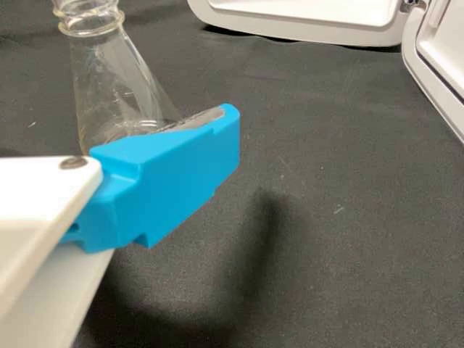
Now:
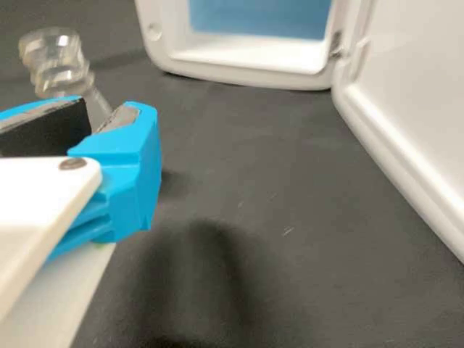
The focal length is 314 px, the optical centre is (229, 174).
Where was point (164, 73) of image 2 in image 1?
[204, 26]
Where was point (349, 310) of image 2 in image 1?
[410, 309]
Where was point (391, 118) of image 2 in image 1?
out of view
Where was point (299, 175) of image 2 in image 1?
[355, 146]
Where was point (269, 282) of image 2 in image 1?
[313, 266]
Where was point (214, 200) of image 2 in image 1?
[255, 169]
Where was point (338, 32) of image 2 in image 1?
out of view
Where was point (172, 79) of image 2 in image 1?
[211, 33]
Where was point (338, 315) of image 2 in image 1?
[396, 313]
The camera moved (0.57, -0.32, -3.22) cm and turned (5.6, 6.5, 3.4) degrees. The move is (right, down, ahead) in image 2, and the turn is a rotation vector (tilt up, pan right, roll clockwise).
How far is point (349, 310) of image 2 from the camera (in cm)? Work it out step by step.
Match in image 1: (410, 309)
Lens distortion: small
With the camera's turn undone = (410, 309) rotated by (-5.6, -6.5, -3.4) degrees = (380, 328)
Disparity in x = 380 - 349 = 31 px
Pixels from centre = 380 - 229 = 151 px
Depth = (focal length · move right - pixels from centre · move ahead) / disparity = (314 · 0.57 - 151 · (-3.22)) / 31 = (178.98 - (-486.22)) / 31 = 665.2 / 31 = 21.5 cm
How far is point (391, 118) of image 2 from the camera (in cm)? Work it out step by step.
Match in image 1: out of view, so can't triangulate
Estimated depth ≈ 29.9 cm
